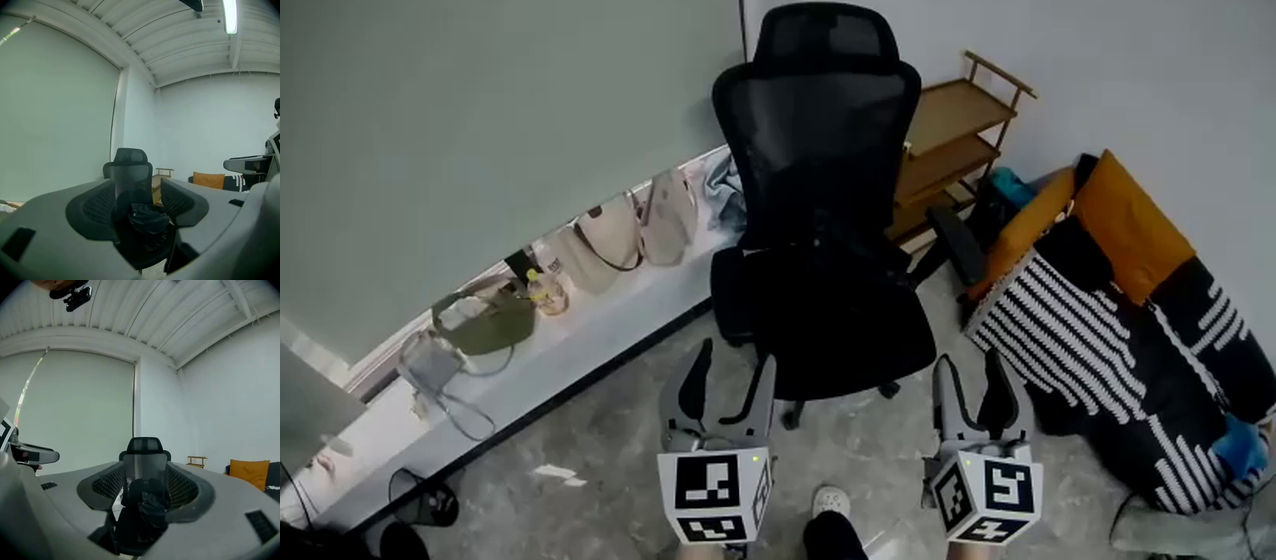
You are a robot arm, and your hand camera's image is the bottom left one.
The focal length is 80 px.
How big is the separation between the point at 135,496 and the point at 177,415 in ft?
4.573

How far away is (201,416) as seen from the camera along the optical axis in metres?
1.354

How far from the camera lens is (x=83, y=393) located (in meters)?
1.005

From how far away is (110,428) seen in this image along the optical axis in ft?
3.606

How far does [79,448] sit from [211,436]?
2009 millimetres

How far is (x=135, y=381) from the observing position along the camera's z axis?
4.495ft

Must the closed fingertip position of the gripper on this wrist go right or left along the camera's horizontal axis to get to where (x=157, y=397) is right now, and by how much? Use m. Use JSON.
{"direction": "right", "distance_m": 0.280}

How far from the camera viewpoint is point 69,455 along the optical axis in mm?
786

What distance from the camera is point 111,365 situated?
127.7cm

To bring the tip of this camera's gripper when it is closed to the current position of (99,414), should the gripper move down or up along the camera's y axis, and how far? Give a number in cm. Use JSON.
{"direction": "up", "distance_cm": 13.0}

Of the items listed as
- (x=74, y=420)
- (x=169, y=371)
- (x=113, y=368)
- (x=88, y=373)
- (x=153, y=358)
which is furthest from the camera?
(x=169, y=371)

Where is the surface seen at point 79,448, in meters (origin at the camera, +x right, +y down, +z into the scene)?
(-0.741, 0.349, 0.865)

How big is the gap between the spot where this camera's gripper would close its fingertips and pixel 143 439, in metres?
0.812

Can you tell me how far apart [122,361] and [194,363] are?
1613 mm

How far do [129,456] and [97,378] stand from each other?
3.936ft

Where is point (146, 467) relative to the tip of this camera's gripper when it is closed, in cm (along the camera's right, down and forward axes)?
(6.5, 44.6, 68.6)

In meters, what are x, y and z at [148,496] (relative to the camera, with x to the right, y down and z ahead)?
(0.068, 0.680, 0.575)

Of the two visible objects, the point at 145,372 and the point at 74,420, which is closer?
the point at 74,420

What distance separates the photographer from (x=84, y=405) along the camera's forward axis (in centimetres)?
99.3

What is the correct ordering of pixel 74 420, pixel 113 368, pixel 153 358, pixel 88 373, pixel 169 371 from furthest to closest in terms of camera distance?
pixel 169 371
pixel 153 358
pixel 113 368
pixel 88 373
pixel 74 420

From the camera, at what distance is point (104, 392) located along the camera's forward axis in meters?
1.145

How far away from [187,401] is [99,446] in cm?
183.7

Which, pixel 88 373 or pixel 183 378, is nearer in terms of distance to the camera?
pixel 88 373

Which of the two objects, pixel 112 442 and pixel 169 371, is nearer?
pixel 112 442

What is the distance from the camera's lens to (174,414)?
4.656ft

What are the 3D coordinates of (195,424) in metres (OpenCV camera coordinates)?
(1.098, 0.093, 1.450)

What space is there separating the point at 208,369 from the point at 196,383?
0.394 meters
